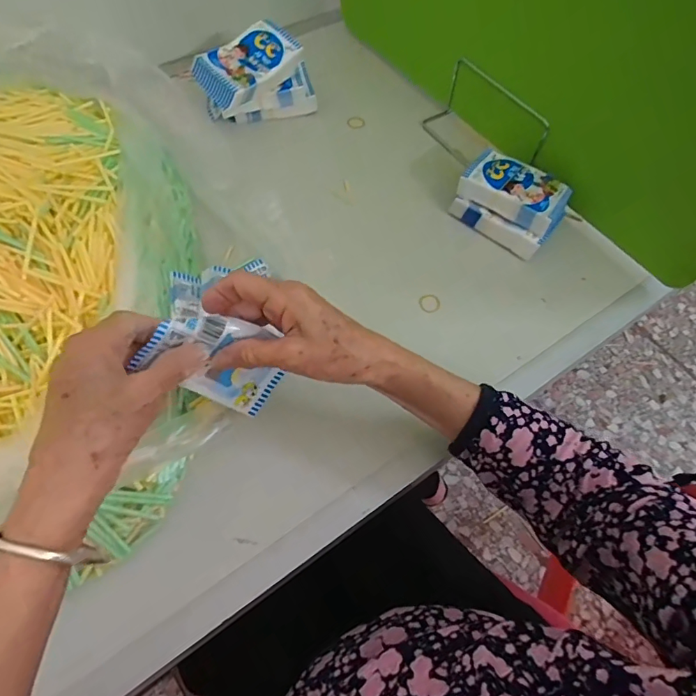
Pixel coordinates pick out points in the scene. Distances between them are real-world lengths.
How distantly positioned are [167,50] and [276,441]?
0.611 meters

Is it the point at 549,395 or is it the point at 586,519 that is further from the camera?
the point at 549,395

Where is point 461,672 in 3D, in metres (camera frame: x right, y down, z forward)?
(0.073, 0.210, 0.305)

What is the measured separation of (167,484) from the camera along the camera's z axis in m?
0.365

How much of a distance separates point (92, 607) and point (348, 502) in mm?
199

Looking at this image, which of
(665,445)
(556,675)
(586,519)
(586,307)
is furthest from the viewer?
(665,445)

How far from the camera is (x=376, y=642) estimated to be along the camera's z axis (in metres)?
0.376

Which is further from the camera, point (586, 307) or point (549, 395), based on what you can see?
point (549, 395)

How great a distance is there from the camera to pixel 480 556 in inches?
33.64

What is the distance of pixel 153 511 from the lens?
1.178 feet

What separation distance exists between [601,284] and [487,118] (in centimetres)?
24.3

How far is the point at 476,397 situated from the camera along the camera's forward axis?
33.6 cm

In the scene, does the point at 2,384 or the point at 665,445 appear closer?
the point at 2,384

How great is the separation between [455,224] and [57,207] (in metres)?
0.394

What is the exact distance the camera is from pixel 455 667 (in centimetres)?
31.4

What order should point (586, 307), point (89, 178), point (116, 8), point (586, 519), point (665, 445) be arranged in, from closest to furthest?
point (586, 519)
point (89, 178)
point (586, 307)
point (116, 8)
point (665, 445)

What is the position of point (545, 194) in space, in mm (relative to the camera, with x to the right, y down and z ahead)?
(205, -159, 489)

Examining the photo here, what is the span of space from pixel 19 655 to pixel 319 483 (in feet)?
0.744

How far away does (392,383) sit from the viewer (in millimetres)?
335

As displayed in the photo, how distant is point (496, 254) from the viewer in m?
0.512

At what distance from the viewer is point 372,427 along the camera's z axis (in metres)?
0.413

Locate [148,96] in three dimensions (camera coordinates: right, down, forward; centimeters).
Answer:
(-21.0, -26.5, 49.6)

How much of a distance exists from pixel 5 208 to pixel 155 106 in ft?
0.610
